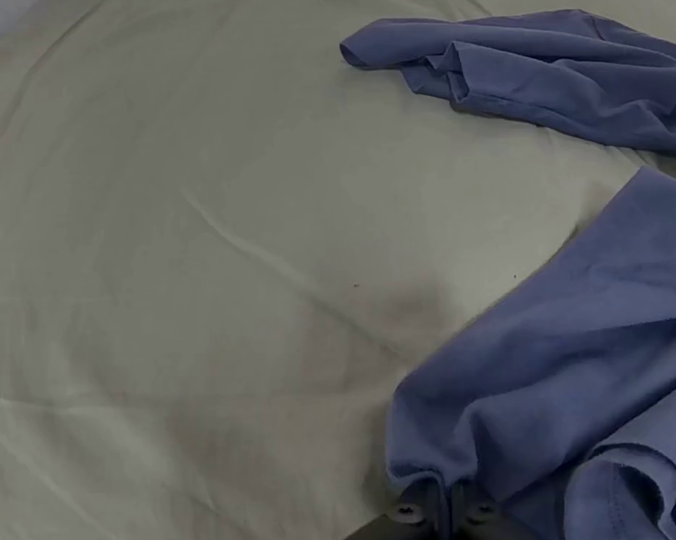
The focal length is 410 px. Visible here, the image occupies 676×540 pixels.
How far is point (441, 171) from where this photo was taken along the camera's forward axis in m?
0.173

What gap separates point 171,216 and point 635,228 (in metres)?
0.196

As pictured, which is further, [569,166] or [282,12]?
[282,12]

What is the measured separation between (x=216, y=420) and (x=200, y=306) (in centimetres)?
4.4

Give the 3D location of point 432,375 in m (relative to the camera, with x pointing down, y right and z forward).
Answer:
(0.031, 0.028, 0.117)

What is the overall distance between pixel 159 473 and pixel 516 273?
0.143 meters

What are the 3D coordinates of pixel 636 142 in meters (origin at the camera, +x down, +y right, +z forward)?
(-0.074, 0.155, 0.175)

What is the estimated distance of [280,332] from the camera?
141 mm

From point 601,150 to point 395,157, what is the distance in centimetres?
11.0

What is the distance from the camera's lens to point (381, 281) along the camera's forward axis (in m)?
0.146

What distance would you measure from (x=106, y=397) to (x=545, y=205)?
0.624ft

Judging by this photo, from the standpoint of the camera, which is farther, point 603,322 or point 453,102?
point 453,102

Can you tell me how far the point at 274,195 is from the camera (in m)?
0.176

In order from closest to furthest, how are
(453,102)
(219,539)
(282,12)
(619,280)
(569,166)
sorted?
(219,539) → (619,280) → (569,166) → (453,102) → (282,12)

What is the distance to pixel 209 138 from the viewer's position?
206 millimetres

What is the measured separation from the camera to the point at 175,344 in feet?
0.473

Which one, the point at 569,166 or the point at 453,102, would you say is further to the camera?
the point at 453,102

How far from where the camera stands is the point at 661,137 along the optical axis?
0.169 metres

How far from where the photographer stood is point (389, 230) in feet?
0.518

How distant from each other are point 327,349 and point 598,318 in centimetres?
9.3

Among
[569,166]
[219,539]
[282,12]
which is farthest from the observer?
[282,12]

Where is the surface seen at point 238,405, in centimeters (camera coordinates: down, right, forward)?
(4.3, -3.4, 12.9)

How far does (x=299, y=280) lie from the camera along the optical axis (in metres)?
0.151
